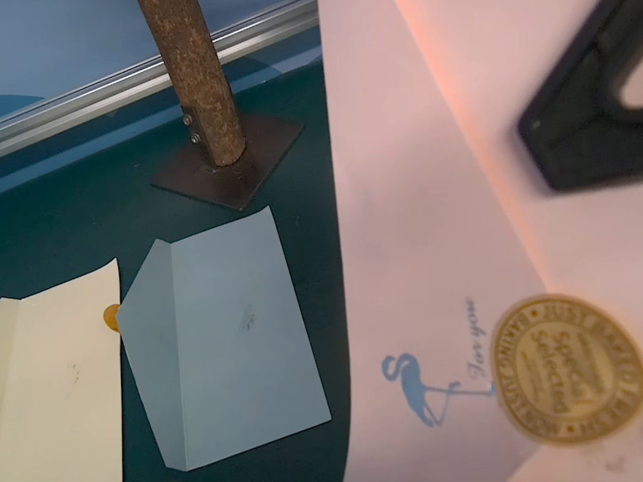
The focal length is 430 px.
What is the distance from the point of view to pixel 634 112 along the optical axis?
7.7 centimetres

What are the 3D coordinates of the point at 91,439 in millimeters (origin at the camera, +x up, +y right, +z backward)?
(-144, -180, -323)

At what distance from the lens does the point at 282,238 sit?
0.41 m

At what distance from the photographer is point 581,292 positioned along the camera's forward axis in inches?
3.32

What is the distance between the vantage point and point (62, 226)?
475mm

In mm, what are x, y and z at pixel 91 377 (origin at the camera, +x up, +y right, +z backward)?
(-109, -197, -356)

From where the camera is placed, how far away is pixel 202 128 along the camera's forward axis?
442 millimetres

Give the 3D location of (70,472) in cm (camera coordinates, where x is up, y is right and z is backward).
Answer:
(-16.2, -18.9, -31.2)

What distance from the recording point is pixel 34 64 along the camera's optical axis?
1.548ft

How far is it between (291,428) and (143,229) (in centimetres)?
26.1

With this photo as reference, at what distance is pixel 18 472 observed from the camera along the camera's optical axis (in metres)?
0.32

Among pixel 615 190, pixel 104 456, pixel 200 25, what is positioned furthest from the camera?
pixel 200 25

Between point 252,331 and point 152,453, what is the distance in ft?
0.36

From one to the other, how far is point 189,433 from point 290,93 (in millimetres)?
387

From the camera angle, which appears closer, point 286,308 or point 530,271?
point 530,271

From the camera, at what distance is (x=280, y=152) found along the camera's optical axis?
0.48 metres

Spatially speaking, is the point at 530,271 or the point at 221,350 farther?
the point at 221,350

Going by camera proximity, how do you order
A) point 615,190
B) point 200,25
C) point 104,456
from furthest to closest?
point 200,25 → point 104,456 → point 615,190

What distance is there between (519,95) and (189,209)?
0.40 meters

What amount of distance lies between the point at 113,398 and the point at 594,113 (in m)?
0.37

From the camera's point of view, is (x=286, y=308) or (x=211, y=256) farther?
(x=211, y=256)

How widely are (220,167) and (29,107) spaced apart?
0.25 metres

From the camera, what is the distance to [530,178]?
3.72 inches
